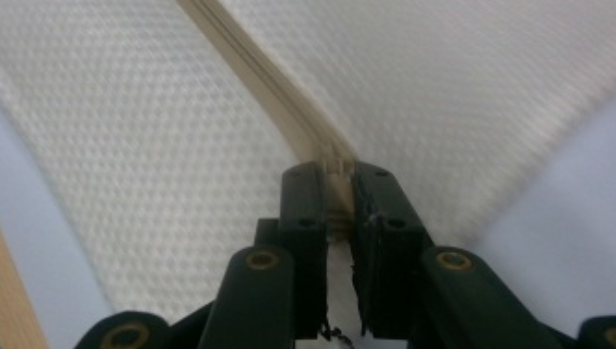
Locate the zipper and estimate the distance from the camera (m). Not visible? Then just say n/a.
(245, 49), 0.126m
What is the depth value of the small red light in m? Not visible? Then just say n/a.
n/a
